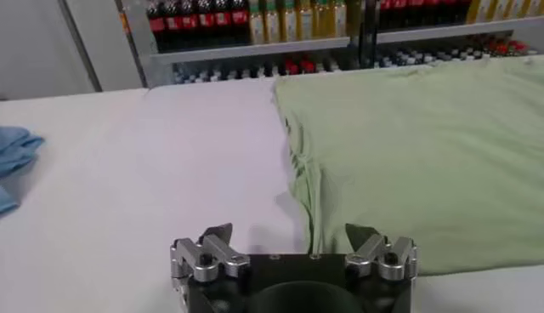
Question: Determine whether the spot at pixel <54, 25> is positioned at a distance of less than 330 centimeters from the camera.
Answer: Yes

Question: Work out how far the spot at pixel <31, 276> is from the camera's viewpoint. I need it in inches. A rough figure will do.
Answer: 10 inches

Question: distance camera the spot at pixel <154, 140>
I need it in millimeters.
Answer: 428 millimeters

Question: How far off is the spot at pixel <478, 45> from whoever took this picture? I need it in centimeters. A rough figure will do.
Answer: 140 centimeters

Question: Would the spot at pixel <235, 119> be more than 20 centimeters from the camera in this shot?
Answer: Yes

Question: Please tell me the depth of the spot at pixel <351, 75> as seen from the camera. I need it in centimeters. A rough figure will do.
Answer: 59 centimeters

